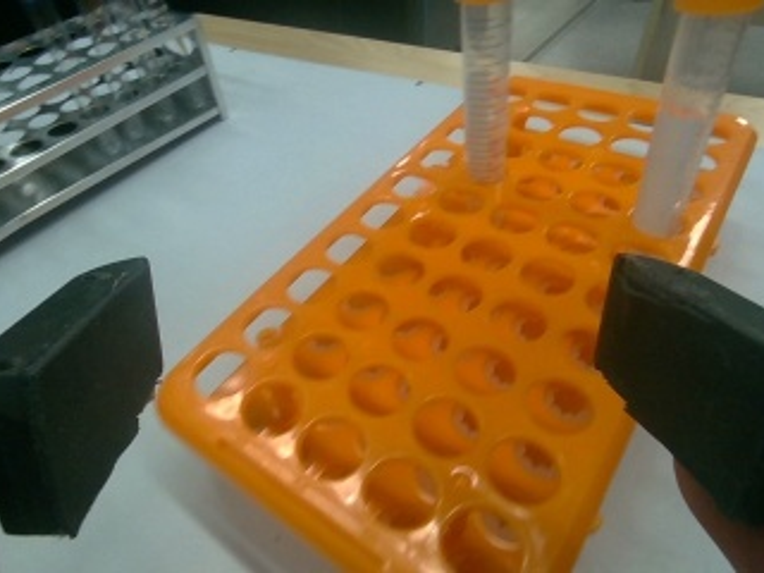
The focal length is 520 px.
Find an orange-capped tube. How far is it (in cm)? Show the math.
Location: (485, 96)
Edges: (464, 91), (507, 91)
Apparent size = 507 - 464 = 43 px
True size ≈ 1.5 cm
Depth = focal length · true size / apparent size = 520 · 1.5 / 43 = 18.1 cm
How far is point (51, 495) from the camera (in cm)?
6.7
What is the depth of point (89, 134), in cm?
31.4
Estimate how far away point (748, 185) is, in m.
0.268
